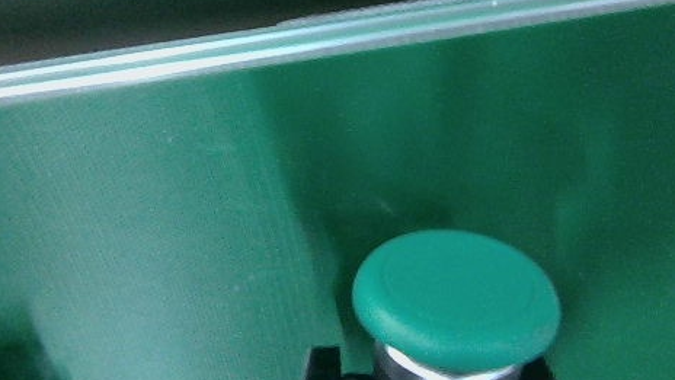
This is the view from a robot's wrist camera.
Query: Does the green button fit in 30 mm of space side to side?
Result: no
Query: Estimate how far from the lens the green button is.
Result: about 134 mm
